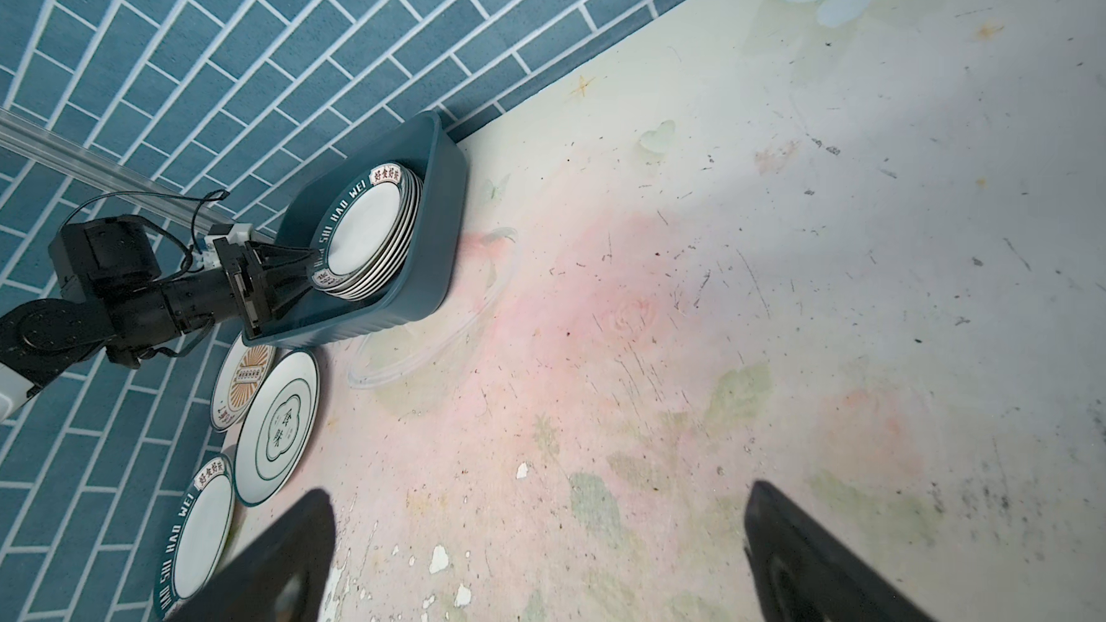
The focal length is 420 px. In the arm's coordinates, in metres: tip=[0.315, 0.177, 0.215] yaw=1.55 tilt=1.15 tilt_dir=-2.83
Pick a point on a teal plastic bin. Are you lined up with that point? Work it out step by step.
Teal plastic bin: at (435, 213)
Where the gripper would land, going straight down: (743, 534)
Offset right in the image ≈ -0.227 m
Offset up in the image ≈ 0.283 m
Image right, in the arm's axes = (cos(yaw), sin(yaw)) = (cos(1.55), sin(1.55)) = (0.021, 1.000)
Image up, in the arm's axes = (-sin(yaw), cos(yaw)) = (-1.000, 0.021)
Move = offset right × image right + offset up × image up = -0.227 × (0.021, 1.000) + 0.283 × (-1.000, 0.021) = (-0.288, -0.221) m
Goal = tip + move = (0.315, 0.177) + (-0.288, -0.221) = (0.027, -0.044) m
Length of the move = √((-0.288)² + (-0.221)²) = 0.363 m
Lined up (within 0.02 m)? 0.363 ≥ 0.02, so no
